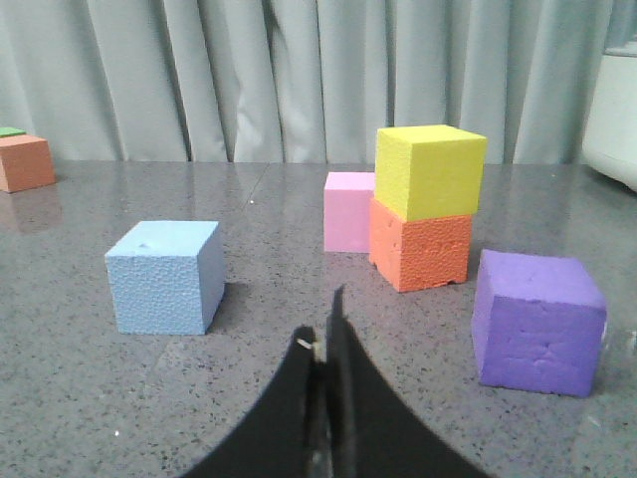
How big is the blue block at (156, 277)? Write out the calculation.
Physical size ≈ 8.4 cm
Edges: (108, 277), (224, 277)
Size in pixels = 224 - 108 = 116 px
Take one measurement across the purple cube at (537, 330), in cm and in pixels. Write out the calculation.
Physical size ≈ 8.0 cm
Edges: (531, 391), (545, 257)
Size in pixels = sqrt((545 - 531)^2 + (391 - 257)^2) = 135 px
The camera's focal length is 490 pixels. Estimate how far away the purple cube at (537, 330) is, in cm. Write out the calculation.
Depth = focal length * physical size / size in pixels = 490 * 8.0 / 135 = 29.0 cm
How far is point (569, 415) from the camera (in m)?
0.264
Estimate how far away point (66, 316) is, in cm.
35.9
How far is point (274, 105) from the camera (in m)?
0.756
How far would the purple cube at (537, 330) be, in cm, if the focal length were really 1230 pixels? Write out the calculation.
Depth = focal length * physical size / size in pixels = 1230 * 8.0 / 135 = 72.9 cm
